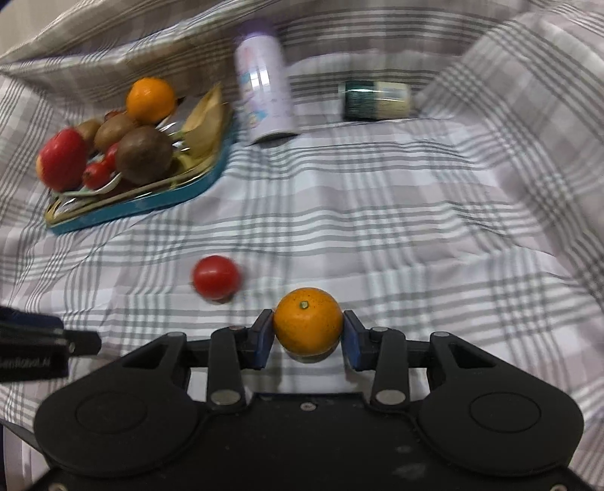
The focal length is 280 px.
Should a person facing the camera turn left to look at the tray @ (151, 204)? no
Of left or right, which half of the picture contains the part of the tray @ (151, 204)? left
